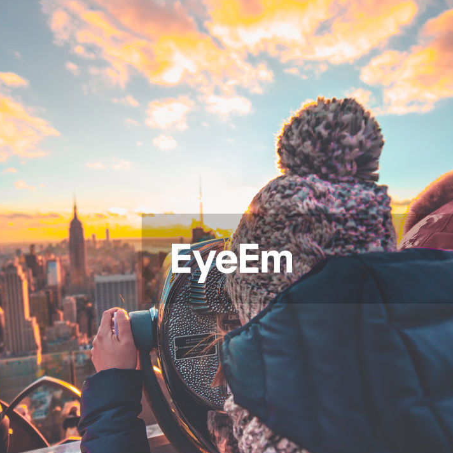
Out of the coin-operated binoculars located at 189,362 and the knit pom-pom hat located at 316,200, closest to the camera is the knit pom-pom hat.
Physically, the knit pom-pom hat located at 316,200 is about 31 centimetres in length.
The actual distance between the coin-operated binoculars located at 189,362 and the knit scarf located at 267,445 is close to 28 centimetres.
